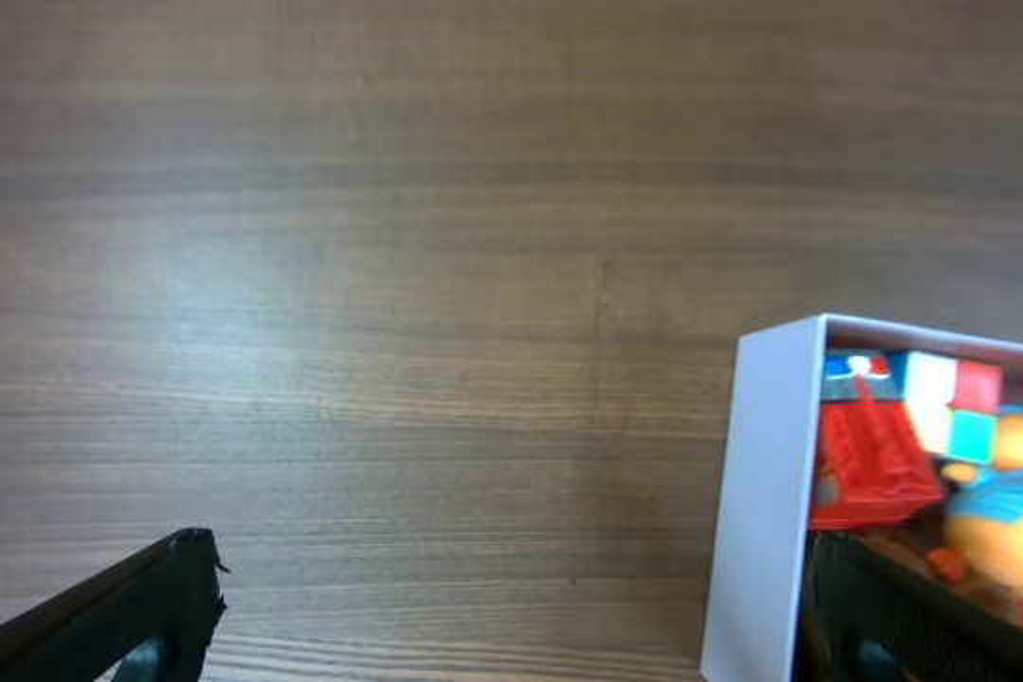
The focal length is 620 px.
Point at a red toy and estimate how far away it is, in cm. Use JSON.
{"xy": [876, 482], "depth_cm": 26.4}
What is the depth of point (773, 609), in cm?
26.8
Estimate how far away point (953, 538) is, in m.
0.305
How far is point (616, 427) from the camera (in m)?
0.351
